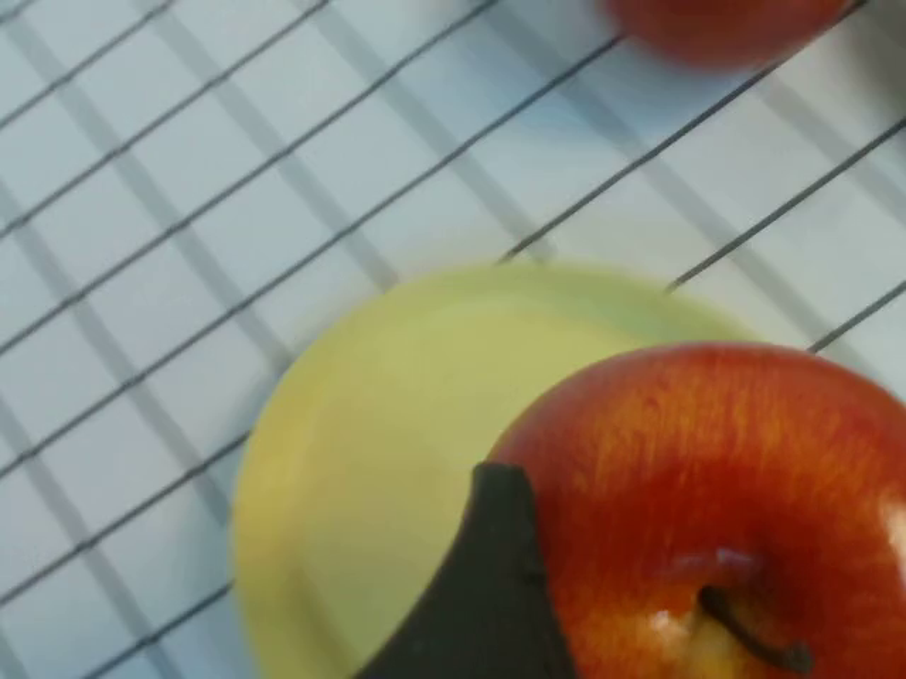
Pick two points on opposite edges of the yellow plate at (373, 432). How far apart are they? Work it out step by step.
Actual span ≈ 15.2 cm
Edges: (238, 589), (608, 274)
Span in the image = sqrt((608 - 238)^2 + (589 - 274)^2) = 486 px
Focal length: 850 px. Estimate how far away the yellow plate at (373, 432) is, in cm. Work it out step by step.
Depth = focal length * actual span / span in the image = 850 * 15.2 / 486 = 26.6 cm
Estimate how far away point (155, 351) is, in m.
0.31
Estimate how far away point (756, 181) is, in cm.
27.6
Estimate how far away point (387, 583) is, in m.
0.27
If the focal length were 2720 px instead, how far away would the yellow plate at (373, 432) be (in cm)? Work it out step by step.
Depth = focal length * actual span / span in the image = 2720 * 15.2 / 486 = 85.1 cm
